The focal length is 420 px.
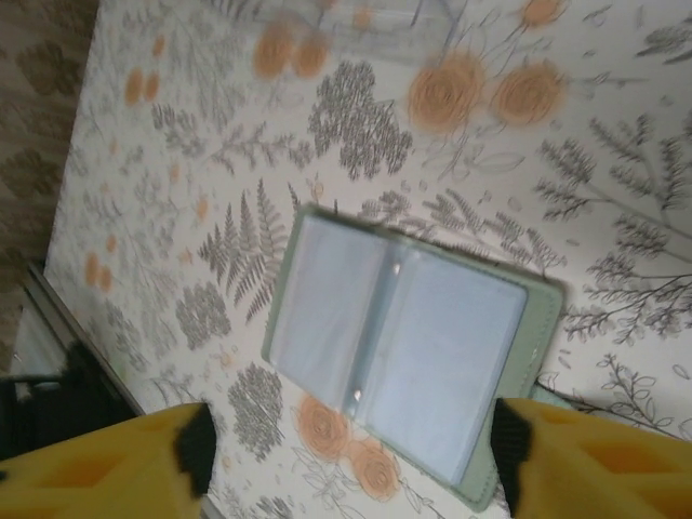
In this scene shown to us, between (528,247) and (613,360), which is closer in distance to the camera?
(613,360)

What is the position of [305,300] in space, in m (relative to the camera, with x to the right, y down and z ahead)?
(-0.026, 0.024, 0.249)

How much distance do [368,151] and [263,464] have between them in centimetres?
21.0

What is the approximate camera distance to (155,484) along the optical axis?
6.8 centimetres

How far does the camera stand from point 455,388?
193 mm

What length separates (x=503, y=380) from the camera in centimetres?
18.0

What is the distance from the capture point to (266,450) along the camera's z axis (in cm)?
27.5

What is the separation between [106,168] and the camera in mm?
460

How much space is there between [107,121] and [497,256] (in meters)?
0.460

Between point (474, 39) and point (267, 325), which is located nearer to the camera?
point (474, 39)

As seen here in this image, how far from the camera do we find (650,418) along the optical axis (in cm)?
15.2

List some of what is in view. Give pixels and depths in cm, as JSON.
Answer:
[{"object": "card holder", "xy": [406, 350], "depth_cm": 20.9}]

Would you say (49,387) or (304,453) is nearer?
(304,453)

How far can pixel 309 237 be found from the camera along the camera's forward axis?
251mm

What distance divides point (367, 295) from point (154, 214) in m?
0.257

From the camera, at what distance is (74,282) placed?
1.632 feet

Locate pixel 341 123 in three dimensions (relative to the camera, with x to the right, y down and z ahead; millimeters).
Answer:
(-5, -81, 252)
